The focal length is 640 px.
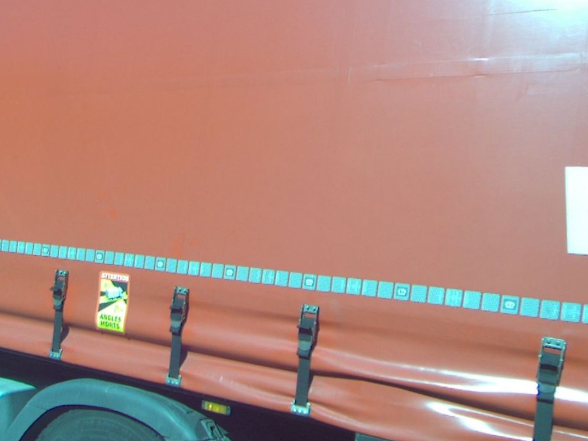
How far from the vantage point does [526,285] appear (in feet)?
7.88

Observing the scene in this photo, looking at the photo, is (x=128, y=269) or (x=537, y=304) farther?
(x=128, y=269)

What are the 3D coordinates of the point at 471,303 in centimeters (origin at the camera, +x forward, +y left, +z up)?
(248, -66, -31)

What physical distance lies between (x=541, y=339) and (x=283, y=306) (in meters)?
0.99

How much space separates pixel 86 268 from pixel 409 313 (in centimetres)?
149

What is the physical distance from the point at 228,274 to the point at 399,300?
3.11ft

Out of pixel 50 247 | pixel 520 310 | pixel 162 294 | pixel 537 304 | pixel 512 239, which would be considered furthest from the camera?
pixel 162 294

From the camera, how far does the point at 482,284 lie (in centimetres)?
244

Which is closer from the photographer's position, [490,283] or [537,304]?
[537,304]

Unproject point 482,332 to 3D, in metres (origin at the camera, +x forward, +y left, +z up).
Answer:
(2.45, -0.69, -0.41)

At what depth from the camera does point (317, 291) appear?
223 cm

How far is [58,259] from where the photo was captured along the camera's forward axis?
2707 mm

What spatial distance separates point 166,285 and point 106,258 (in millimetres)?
397

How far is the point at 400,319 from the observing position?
2557 millimetres

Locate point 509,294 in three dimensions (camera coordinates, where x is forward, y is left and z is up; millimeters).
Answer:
(2393, -766, -265)

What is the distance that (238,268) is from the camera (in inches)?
92.8

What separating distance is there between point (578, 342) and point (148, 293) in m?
1.81

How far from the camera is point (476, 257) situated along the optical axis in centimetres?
249

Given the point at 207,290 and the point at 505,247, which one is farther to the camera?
the point at 207,290

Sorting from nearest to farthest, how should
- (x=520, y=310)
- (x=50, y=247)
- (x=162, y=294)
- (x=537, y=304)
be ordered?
(x=537, y=304)
(x=520, y=310)
(x=50, y=247)
(x=162, y=294)

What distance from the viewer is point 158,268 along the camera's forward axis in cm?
242

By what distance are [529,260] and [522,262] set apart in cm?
2

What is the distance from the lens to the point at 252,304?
2807mm
